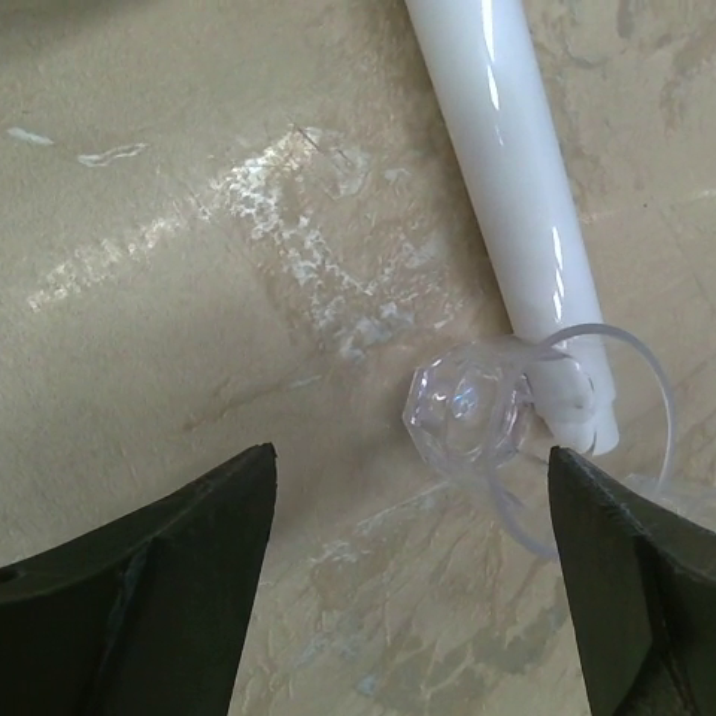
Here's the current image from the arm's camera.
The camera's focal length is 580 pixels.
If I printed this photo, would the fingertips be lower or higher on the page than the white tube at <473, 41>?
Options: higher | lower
lower
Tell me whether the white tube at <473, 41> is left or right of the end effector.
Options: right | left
right
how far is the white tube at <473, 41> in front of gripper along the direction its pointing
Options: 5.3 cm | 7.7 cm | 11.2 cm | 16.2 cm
11.2 cm
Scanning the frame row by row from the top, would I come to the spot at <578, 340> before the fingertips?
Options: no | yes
yes
